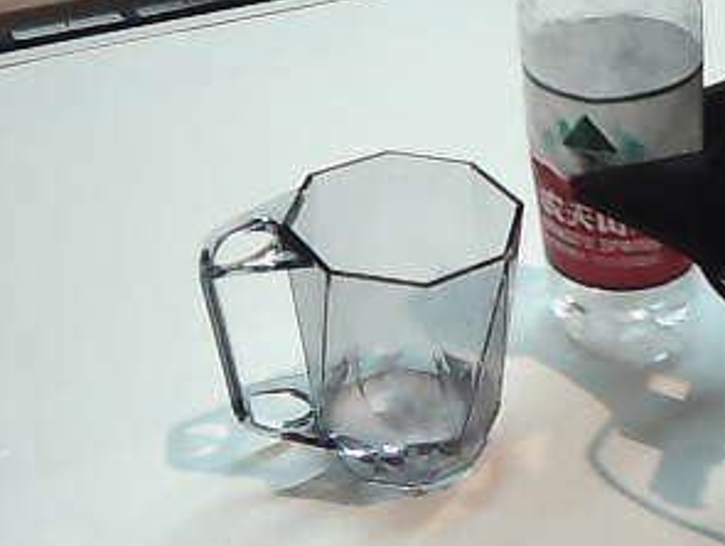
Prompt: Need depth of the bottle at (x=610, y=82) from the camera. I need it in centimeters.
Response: 37.3 cm

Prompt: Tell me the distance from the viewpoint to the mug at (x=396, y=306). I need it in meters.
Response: 0.350 m

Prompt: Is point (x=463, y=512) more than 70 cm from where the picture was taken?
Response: no

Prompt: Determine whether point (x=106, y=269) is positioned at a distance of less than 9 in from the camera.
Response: no

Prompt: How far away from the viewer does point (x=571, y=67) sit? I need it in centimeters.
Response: 37.7 cm

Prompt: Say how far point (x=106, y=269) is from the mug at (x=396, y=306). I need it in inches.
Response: 8.5 in

